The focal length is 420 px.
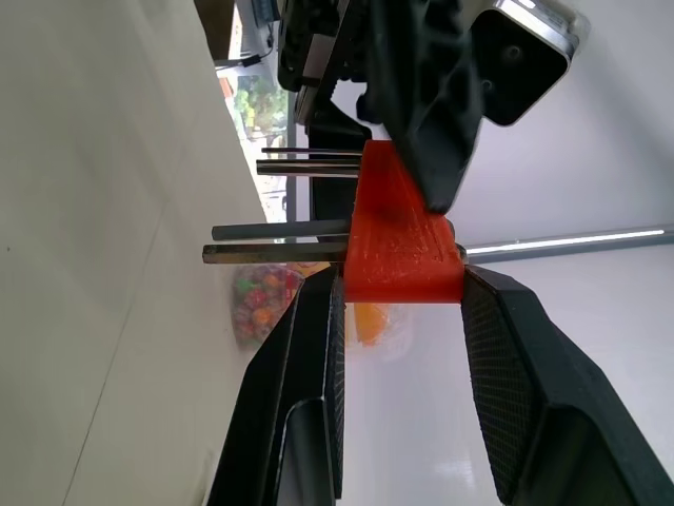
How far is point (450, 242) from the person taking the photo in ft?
0.319

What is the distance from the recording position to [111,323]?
0.926 feet

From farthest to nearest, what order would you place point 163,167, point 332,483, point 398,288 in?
point 163,167
point 398,288
point 332,483

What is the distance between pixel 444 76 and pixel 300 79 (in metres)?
0.071

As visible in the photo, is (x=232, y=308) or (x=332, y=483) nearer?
(x=332, y=483)

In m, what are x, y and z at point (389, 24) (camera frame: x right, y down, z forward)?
(0.013, -0.049, 0.089)

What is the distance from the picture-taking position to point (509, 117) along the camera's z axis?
0.150 meters

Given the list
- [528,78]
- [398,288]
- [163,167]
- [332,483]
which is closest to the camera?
[332,483]

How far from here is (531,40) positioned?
12.9 centimetres

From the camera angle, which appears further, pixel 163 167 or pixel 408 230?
pixel 163 167

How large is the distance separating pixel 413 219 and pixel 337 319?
0.037 m

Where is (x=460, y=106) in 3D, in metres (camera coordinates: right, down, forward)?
(0.029, -0.033, 0.094)

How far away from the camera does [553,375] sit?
61mm

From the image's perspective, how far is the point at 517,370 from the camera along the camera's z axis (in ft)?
0.212

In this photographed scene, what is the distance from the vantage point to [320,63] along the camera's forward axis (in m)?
0.138

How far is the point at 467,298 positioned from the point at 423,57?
0.052 m

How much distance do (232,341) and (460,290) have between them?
0.431 meters

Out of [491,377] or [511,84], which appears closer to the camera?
[491,377]

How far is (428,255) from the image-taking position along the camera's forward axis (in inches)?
3.75

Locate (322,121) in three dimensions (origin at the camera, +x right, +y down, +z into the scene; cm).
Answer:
(-0.3, -5.1, 16.3)

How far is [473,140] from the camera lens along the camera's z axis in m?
0.099

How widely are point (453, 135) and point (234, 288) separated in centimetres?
44.2
